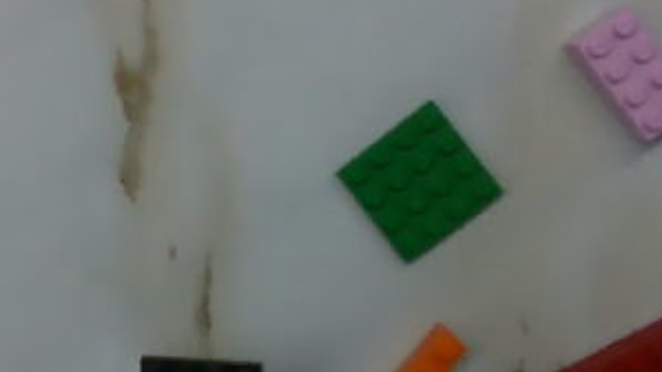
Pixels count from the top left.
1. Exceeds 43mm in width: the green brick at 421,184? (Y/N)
N
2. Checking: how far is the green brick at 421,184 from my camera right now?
266mm
